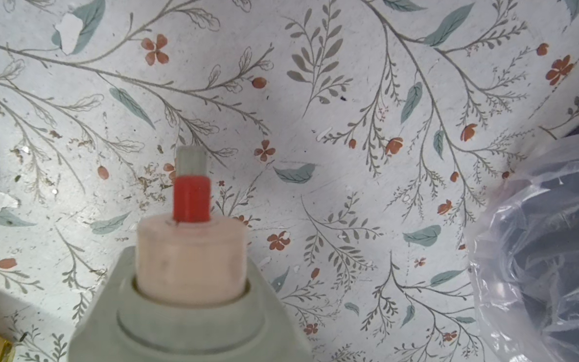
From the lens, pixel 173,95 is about 6.5 in away.
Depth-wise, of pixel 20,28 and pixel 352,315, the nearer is pixel 20,28.
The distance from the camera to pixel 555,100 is 10.8 in.
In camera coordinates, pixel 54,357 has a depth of 8.0 in.
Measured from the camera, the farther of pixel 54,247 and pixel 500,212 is pixel 500,212.
